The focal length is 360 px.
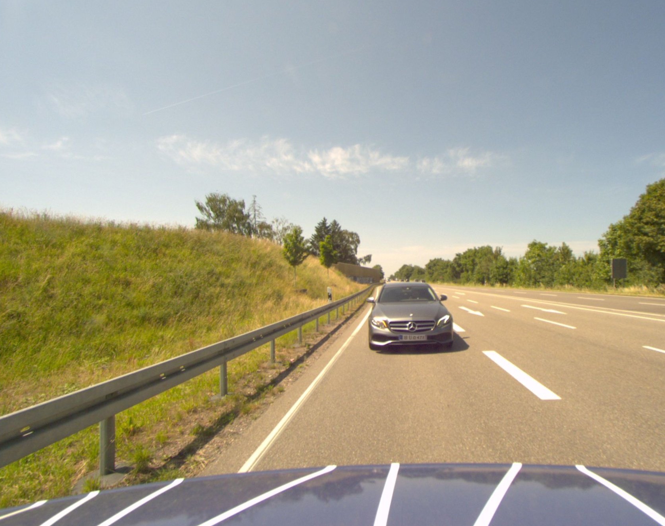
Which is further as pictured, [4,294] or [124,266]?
[124,266]

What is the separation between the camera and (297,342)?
32.8ft

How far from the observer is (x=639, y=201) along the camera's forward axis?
2592 centimetres

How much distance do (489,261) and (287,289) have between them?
51798 millimetres

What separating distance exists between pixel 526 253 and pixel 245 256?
40267mm

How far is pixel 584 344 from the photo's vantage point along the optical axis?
301 inches

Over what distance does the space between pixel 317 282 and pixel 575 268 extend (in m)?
31.8

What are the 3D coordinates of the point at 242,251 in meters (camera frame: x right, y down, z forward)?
(-6.49, -0.81, 29.41)

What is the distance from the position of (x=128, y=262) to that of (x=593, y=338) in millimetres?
21797

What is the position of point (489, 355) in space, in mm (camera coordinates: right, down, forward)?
(3379, 1965, 7121)

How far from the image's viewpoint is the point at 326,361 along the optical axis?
755 centimetres

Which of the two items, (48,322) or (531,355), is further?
(48,322)

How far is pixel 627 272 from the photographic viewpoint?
25481mm

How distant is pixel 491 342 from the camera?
8483 mm

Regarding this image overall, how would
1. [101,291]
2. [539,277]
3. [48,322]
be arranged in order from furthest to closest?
[539,277] > [101,291] > [48,322]

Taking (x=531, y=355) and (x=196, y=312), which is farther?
(x=196, y=312)

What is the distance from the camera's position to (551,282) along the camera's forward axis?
41966 mm

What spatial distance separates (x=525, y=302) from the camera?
20.8 meters

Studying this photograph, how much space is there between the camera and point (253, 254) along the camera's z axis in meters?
30.0

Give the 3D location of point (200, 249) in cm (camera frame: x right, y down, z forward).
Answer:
(-854, -85, 2651)

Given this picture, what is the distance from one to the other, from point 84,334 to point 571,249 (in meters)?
51.2

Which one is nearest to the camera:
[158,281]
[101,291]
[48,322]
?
[48,322]

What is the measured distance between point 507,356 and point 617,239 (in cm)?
3453
